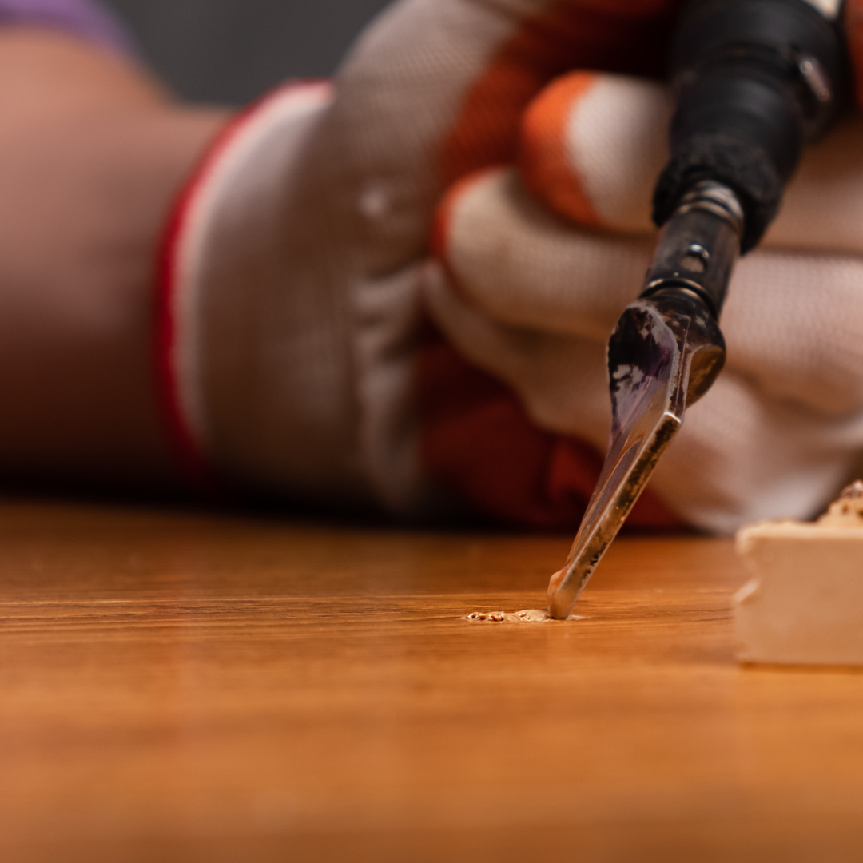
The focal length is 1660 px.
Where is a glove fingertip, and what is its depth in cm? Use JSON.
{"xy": [553, 148], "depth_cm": 26.0}
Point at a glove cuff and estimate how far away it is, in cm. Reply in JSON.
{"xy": [216, 247], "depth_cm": 31.7}
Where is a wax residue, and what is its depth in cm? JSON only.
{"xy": [516, 616], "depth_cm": 18.1}
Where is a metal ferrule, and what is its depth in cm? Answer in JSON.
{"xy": [698, 246], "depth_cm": 19.2}
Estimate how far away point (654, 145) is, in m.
0.256
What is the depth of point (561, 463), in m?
0.279
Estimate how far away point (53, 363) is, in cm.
33.5
